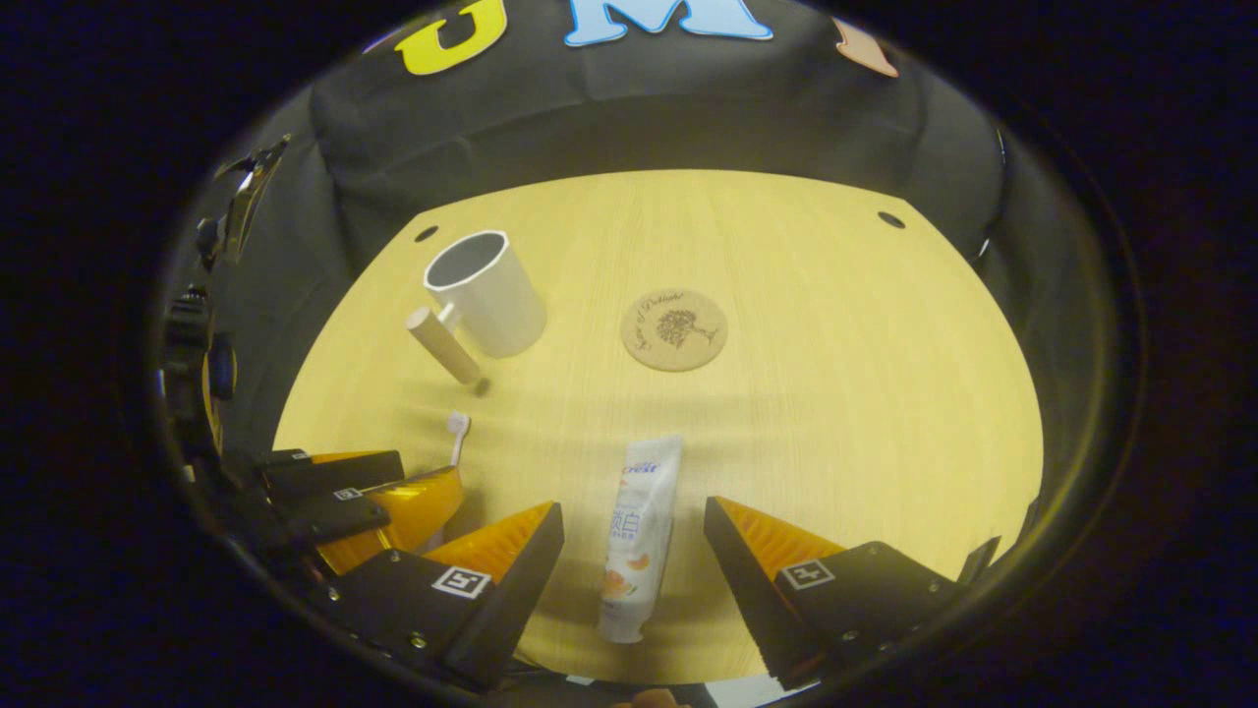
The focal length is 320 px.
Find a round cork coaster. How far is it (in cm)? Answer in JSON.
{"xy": [674, 327], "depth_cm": 25.5}
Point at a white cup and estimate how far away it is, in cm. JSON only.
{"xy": [478, 283], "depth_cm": 18.5}
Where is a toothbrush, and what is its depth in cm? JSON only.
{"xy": [460, 421], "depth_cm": 22.3}
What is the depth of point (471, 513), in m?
0.184
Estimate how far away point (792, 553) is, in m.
0.084
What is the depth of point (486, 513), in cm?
18.4
